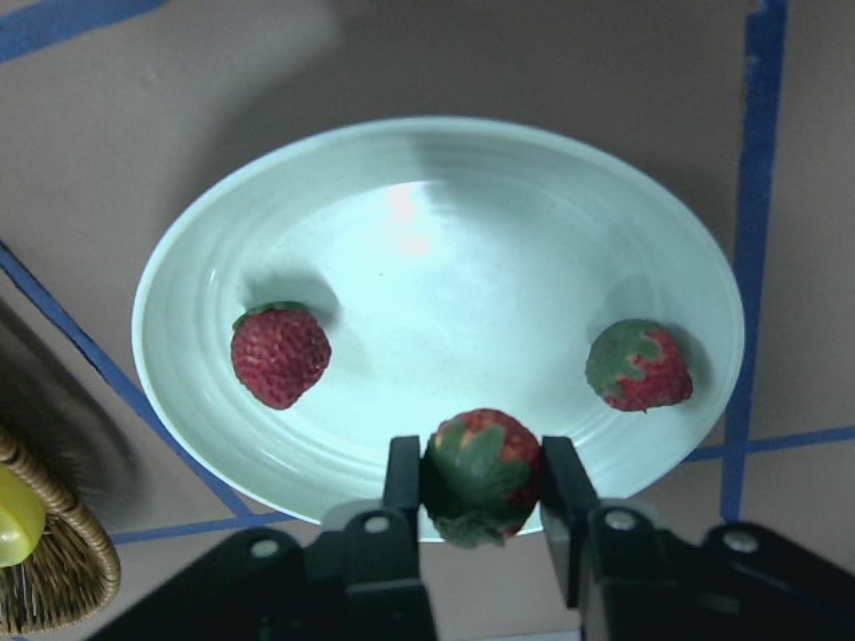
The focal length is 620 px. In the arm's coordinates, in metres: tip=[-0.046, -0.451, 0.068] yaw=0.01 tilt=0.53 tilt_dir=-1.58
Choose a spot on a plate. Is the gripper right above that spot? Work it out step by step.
Plate: pixel (461, 253)
Going straight down, the gripper lands at: (483, 470)
Error right in the picture ≈ -0.006 m
Error up in the picture ≈ 0.021 m
Picture right, in the arm's axes = (cos(yaw), sin(yaw)) = (cos(0.01), sin(0.01)) = (1.000, 0.010)
Picture up, in the arm's axes = (-sin(yaw), cos(yaw)) = (-0.010, 1.000)
Move = error right * picture right + error up * picture up = -0.006 * (1.000, 0.010) + 0.021 * (-0.010, 1.000) = (-0.006, 0.021) m
Target = tip + move = (-0.046, -0.451) + (-0.006, 0.021) = (-0.052, -0.430) m
Distance to move = sqrt((-0.006)^2 + 0.021^2) = 0.022 m
Lined up (within 0.02 m)? 0.022 >= 0.02, so no
